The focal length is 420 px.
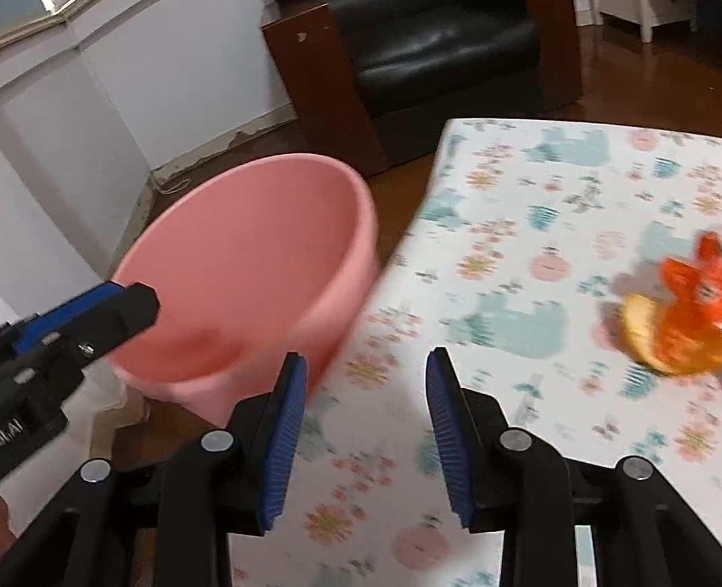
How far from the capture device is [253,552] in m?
0.169

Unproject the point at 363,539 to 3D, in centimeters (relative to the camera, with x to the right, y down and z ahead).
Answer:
(0.1, 11.2, 16.7)

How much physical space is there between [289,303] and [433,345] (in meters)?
0.250

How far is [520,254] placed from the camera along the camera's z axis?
242mm

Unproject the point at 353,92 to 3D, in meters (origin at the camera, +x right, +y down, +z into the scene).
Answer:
(-0.020, -0.527, 1.012)

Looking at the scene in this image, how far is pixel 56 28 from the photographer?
42.37 inches

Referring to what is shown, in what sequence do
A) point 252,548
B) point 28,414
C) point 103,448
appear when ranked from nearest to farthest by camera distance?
1. point 28,414
2. point 252,548
3. point 103,448

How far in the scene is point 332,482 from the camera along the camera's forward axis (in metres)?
0.189

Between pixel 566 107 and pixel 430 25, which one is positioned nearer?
pixel 430 25

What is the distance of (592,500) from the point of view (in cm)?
6.6

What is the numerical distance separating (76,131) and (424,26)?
1.309 m

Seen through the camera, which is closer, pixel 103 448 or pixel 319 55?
pixel 103 448

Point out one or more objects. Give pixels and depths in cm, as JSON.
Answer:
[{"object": "floral cloth", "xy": [499, 283], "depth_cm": 23.5}]

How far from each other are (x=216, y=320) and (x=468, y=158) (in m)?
0.279

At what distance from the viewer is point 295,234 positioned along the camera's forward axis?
1.270 ft

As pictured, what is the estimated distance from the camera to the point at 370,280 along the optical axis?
251 millimetres

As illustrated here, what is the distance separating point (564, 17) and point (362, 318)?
1.214 meters

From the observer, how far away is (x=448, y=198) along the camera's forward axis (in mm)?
286
